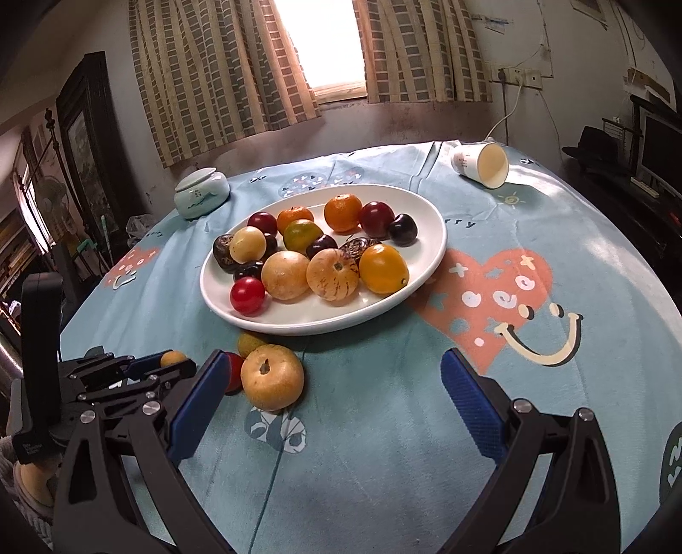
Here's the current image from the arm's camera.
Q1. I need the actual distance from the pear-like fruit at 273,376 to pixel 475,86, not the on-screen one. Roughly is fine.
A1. approx. 103 centimeters

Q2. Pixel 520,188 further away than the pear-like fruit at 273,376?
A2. yep

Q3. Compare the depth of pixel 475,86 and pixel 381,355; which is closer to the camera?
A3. pixel 381,355

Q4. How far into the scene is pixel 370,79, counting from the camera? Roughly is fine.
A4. approx. 72 centimeters

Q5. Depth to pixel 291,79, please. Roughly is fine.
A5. approx. 79 centimeters

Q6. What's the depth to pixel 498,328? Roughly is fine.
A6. approx. 17 centimeters

